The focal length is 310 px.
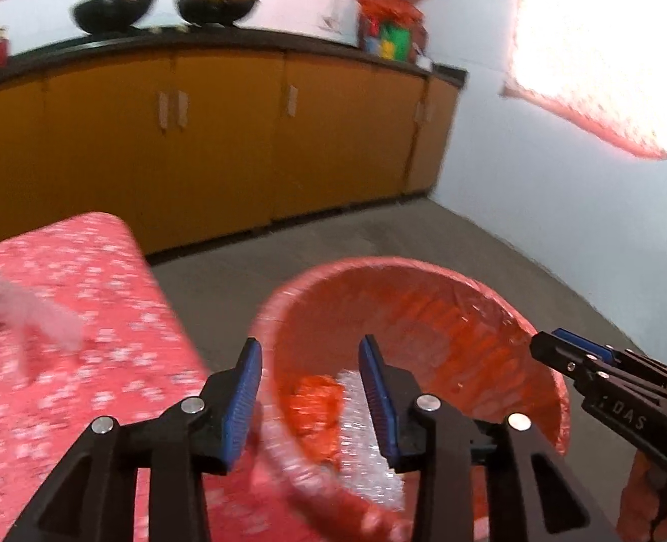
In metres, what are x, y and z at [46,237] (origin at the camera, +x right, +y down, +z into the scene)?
(-0.341, -0.039, 0.252)

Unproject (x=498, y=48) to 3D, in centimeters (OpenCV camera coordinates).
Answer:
(94.4, -121.5, 121.4)

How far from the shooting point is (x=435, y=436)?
6.3 cm

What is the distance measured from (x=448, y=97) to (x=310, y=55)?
3.115 feet

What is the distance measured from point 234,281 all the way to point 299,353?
0.775m

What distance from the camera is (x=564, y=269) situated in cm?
136.7

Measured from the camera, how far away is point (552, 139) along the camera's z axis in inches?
47.53

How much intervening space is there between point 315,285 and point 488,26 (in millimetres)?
1889

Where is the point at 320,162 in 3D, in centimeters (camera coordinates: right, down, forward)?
(-4.7, -43.8, 120.6)

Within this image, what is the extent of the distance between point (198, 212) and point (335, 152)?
602mm

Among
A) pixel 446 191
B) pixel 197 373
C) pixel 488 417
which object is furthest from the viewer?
pixel 446 191

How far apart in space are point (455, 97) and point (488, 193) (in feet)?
1.943

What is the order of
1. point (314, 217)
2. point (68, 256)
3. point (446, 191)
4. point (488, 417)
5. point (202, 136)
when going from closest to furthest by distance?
point (68, 256), point (488, 417), point (202, 136), point (314, 217), point (446, 191)

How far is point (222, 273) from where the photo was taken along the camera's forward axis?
1.032 metres

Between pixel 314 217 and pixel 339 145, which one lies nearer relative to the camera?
pixel 339 145

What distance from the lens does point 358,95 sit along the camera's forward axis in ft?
3.668

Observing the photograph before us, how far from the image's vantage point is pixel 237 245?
117.6 centimetres

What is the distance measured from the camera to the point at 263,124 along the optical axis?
94.8 cm

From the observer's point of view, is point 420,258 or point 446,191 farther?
point 446,191

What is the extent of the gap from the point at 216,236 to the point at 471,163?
145.5cm

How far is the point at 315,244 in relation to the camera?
1269mm

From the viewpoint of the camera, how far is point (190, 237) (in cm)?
101.6
